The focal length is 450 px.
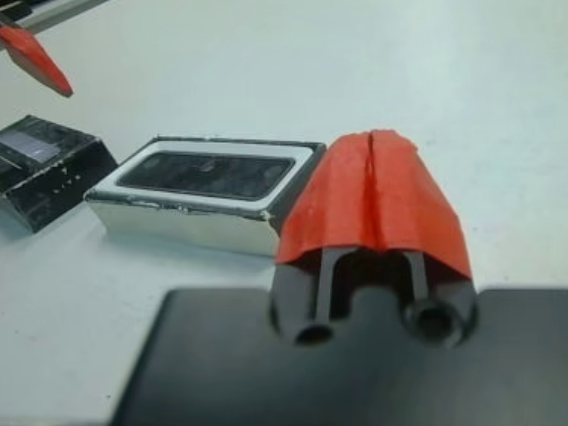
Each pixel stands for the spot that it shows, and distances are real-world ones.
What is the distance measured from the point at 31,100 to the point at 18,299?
33.7 centimetres

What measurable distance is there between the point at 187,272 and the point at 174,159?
61 mm

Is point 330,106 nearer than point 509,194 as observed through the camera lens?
No

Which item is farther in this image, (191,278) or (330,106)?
(330,106)

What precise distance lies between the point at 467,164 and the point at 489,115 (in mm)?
43

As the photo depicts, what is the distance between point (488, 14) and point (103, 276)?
30.8cm

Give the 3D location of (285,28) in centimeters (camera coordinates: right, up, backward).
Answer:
(0.1, 18.0, -43.8)

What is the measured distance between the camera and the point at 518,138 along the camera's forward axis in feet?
0.618

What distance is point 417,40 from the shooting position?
1.039 feet

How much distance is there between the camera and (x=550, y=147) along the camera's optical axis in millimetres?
176

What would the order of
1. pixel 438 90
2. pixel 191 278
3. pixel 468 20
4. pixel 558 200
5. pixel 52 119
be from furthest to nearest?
pixel 52 119 → pixel 468 20 → pixel 438 90 → pixel 191 278 → pixel 558 200

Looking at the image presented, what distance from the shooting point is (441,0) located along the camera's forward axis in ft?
1.215

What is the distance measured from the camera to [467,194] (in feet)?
0.559

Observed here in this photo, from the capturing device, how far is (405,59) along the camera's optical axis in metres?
0.295

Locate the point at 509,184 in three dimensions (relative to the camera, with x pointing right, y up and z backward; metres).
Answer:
(0.089, 0.011, -0.167)

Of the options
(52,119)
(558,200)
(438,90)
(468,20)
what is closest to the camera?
(558,200)

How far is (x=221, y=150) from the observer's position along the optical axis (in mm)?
218

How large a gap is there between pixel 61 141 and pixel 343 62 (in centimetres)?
18.6

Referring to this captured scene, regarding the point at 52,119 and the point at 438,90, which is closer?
the point at 438,90

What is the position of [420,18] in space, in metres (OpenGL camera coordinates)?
(0.111, 0.160, -0.351)

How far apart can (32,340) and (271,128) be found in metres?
0.155

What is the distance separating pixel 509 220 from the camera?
0.152 metres

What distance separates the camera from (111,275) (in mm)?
208
